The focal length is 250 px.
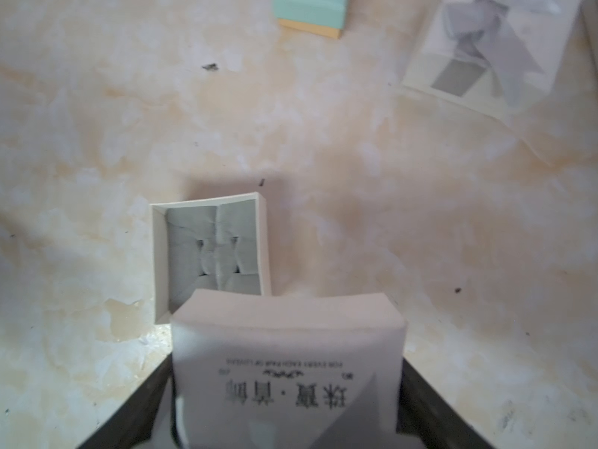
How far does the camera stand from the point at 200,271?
0.19m

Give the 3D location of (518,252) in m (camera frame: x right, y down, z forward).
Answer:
(0.149, 0.017, 0.183)

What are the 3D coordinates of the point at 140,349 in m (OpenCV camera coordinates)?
(-0.120, 0.087, 0.183)

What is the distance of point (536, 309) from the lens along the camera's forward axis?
18.1cm

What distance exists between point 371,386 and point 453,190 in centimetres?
15.4

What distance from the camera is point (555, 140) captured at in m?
0.19

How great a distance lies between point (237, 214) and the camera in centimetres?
18.7

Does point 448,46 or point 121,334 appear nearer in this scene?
point 448,46

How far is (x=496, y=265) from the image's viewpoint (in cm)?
18.3

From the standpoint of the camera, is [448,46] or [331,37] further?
[331,37]

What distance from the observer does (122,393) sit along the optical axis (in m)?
0.18

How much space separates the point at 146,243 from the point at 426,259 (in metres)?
0.21

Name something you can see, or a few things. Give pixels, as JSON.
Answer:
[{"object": "lid", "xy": [287, 337]}]

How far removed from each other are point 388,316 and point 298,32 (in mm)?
204

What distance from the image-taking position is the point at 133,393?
0.228 ft

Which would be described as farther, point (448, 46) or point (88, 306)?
point (88, 306)

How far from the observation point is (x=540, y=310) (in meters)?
0.18

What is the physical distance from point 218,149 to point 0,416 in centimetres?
25.5
